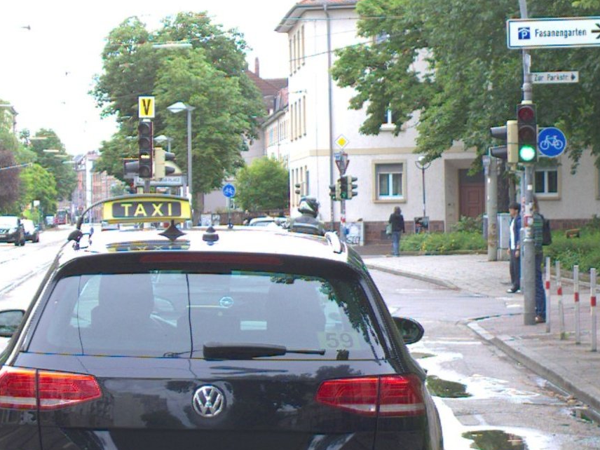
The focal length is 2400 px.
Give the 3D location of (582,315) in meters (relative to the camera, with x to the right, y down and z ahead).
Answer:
(3.36, 1.07, 28.63)

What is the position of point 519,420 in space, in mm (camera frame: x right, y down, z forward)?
(1730, 1531, 18954)

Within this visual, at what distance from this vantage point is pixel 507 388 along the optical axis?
72.6 ft

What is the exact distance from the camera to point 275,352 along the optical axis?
8.08m

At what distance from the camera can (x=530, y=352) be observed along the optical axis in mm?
27769

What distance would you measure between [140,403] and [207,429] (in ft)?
0.80

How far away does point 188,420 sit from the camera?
8075 millimetres

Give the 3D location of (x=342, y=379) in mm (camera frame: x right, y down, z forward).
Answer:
(143, 520, 8122)

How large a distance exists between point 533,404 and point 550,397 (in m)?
1.06

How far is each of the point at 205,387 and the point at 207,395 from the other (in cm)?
11

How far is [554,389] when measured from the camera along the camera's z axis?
73.4 feet

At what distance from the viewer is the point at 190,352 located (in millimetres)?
8116

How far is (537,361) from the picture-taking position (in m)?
26.6

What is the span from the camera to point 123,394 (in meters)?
8.15

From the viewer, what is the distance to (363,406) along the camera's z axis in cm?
817
